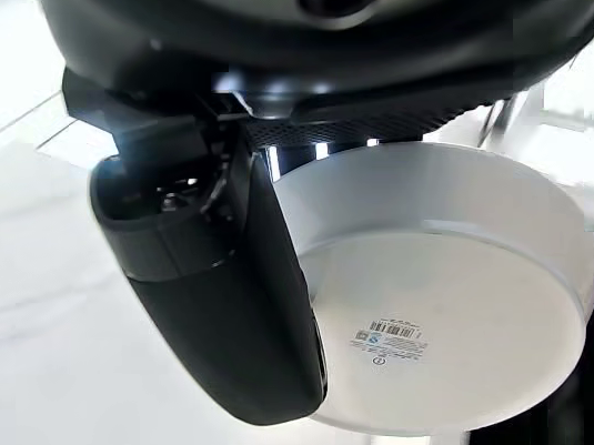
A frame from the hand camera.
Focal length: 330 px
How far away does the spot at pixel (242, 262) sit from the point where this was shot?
~6.8 cm
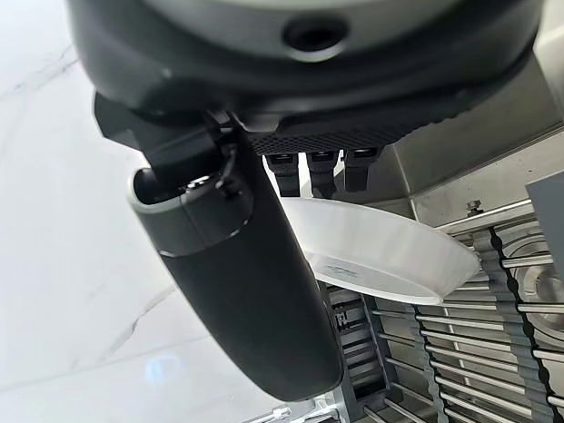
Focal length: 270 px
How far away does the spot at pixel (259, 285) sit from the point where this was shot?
~7.5 cm
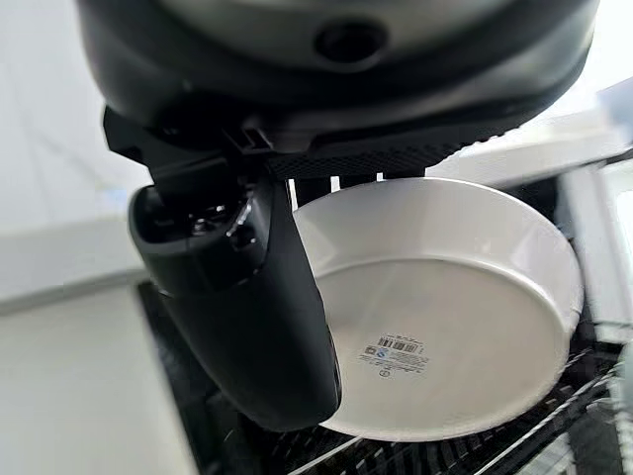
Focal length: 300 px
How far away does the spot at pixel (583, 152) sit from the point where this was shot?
~44.0 cm
